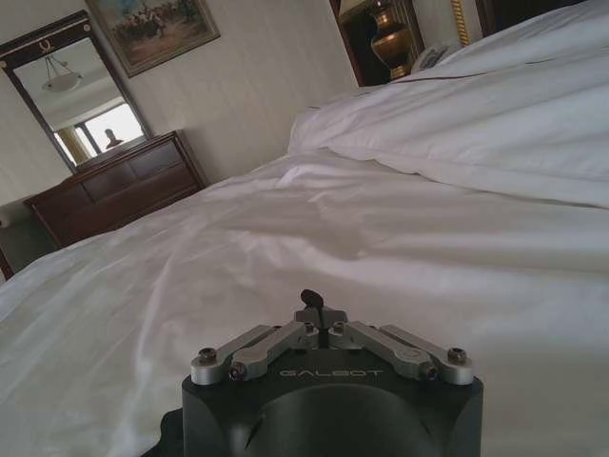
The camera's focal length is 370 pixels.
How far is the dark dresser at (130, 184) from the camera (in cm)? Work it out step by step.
True size ≈ 113.2 cm
Edge pixels: (44, 224), (189, 158)
Size in pixels = sqrt((189 - 44)^2 + (224 - 158)^2) = 159 px
Depth = focal length * true size / size in pixels = 370 * 113.2 / 159 = 263.4 cm
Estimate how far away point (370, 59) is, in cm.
310.6
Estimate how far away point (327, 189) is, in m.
0.683
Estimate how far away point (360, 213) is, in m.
0.517
